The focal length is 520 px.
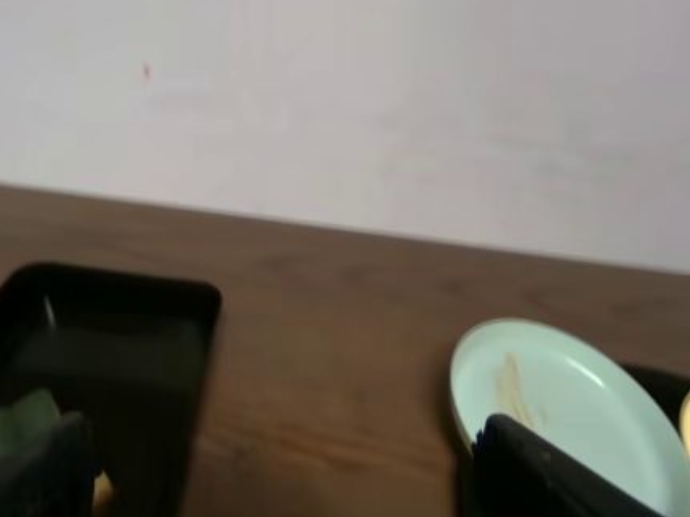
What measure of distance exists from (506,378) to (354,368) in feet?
0.409

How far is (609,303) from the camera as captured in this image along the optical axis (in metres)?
0.619

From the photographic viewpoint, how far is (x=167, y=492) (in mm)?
329

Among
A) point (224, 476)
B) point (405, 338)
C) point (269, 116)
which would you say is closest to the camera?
point (224, 476)

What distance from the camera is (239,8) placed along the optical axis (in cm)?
50.7

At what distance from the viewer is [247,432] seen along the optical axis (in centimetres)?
38.1

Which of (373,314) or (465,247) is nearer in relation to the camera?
(373,314)

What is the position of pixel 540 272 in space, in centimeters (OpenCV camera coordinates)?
(23.2, 1.7, 65.2)

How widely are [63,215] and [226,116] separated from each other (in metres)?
0.228

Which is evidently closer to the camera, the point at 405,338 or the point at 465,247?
the point at 405,338

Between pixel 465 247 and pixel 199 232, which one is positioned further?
pixel 465 247

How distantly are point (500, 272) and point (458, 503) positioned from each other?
32.5 centimetres

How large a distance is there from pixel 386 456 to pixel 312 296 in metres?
0.192

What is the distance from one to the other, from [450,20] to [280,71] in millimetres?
177

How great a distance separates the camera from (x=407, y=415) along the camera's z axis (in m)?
0.426

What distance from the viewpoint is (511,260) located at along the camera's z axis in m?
0.667

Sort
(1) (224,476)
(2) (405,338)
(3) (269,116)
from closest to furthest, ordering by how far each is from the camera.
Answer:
(1) (224,476) → (2) (405,338) → (3) (269,116)

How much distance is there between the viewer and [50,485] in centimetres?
7.5

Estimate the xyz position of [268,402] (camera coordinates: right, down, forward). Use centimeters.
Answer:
(-6.1, 11.4, 40.9)

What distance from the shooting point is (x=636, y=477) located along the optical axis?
0.400 metres

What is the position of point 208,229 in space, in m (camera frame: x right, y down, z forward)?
(-0.163, -0.034, 0.608)

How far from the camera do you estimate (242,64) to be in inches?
21.20

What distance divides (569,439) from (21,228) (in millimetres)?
574
